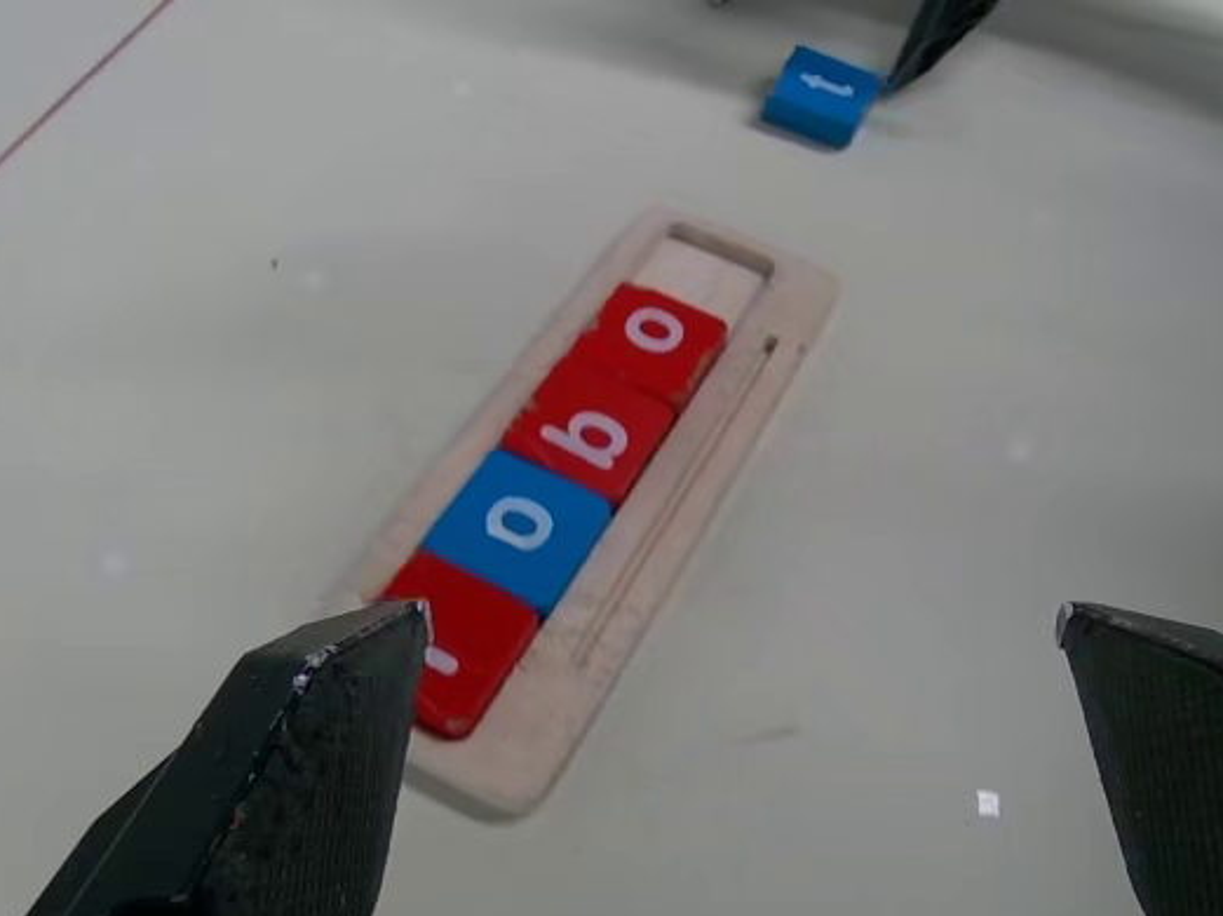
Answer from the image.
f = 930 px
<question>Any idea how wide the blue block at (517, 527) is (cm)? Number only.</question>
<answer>3</answer>
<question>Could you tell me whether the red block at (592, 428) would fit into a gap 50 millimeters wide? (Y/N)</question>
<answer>Y</answer>
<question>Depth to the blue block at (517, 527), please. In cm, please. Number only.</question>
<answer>20</answer>
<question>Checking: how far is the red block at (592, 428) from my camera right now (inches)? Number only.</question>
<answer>8</answer>
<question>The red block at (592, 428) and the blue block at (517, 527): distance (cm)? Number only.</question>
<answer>3</answer>
